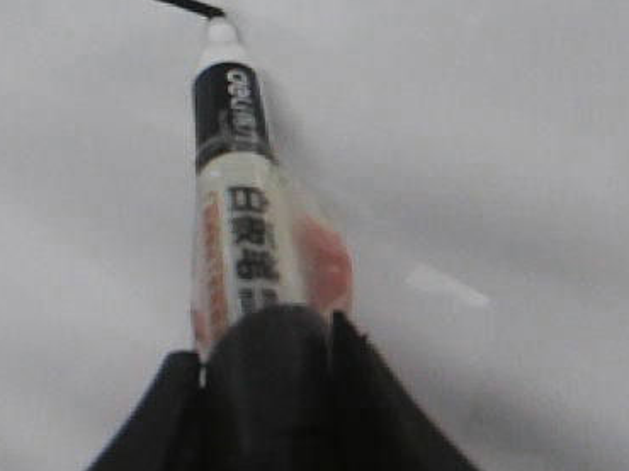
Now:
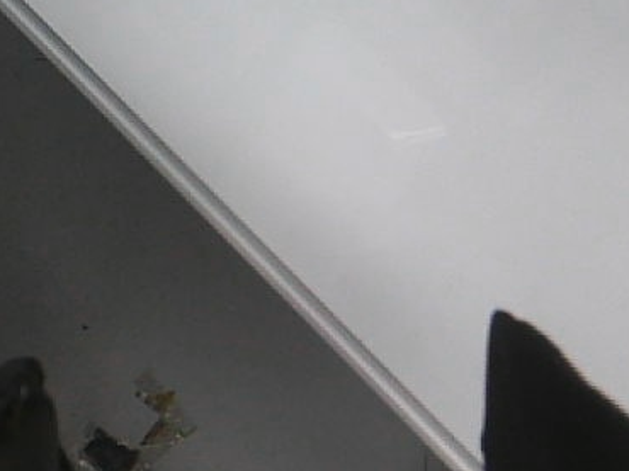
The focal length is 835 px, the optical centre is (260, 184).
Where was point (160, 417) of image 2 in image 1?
out of view
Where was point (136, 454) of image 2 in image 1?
out of view
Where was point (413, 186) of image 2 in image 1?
out of view
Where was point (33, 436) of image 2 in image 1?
on the gripper
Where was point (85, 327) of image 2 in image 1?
out of view
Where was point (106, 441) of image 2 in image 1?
out of view
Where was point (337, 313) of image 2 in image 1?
out of view
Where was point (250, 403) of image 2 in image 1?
out of view
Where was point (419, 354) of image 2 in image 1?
out of view
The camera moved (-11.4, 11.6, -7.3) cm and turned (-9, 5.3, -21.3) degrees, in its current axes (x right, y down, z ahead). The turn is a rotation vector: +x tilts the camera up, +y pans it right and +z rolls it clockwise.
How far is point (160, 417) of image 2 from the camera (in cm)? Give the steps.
Same point in image 1: out of view, so can't triangulate
Depth by eye ≈ 109.6 cm
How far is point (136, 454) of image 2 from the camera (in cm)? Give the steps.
Same point in image 1: out of view, so can't triangulate
Depth by eye ≈ 107.7 cm
